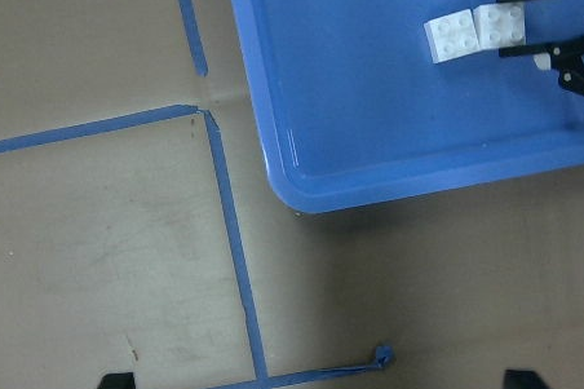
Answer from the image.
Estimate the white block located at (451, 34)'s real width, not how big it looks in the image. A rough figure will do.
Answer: 35 mm
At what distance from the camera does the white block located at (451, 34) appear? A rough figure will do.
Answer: 452 mm
